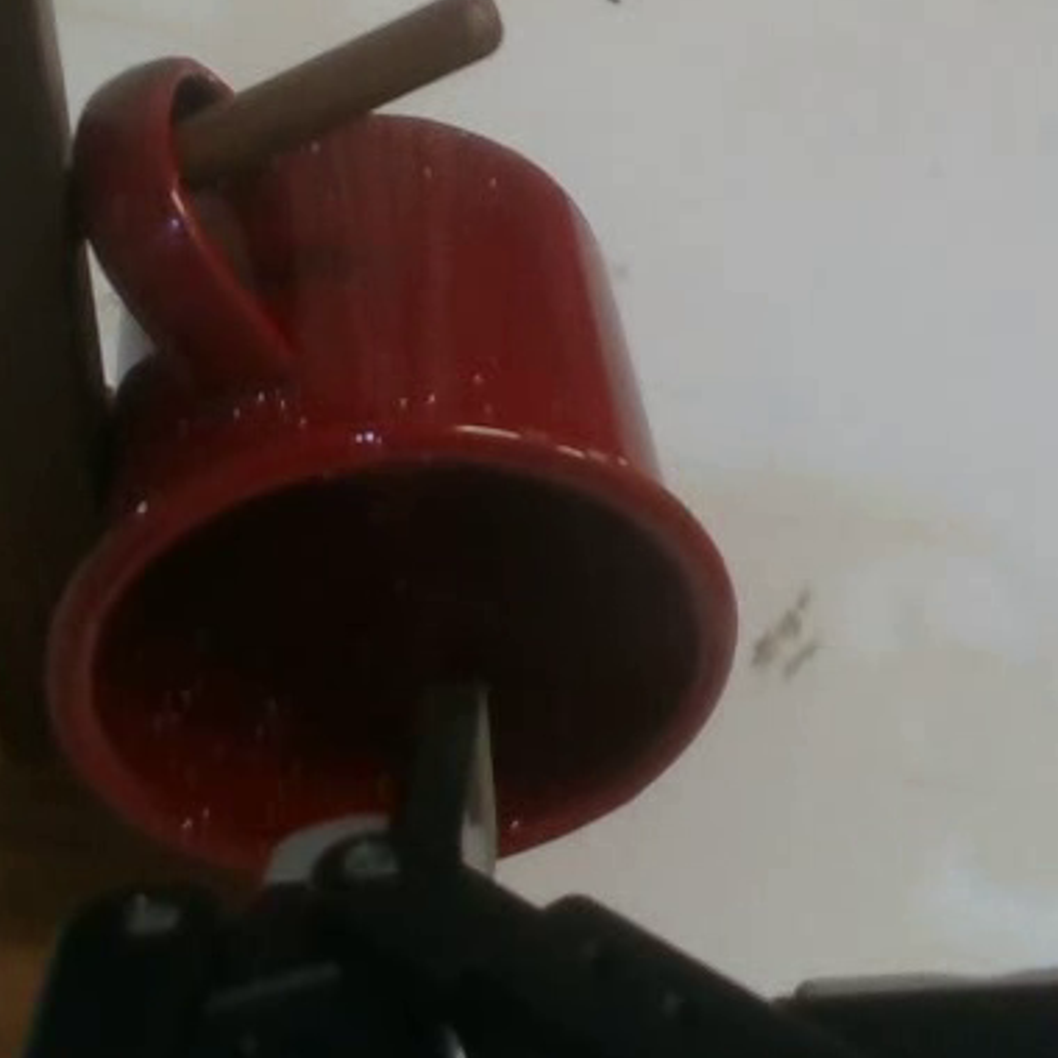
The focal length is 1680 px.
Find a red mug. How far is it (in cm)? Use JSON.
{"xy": [388, 491], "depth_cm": 31.9}
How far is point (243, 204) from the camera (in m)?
0.264
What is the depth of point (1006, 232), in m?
0.471
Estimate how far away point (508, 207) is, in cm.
27.4
